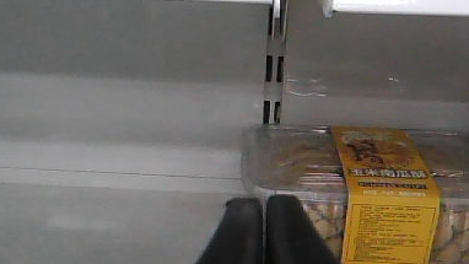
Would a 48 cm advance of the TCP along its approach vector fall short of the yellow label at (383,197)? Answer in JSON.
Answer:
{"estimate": false}
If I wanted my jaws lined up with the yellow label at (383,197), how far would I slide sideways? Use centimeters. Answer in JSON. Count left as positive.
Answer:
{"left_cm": -9.8}
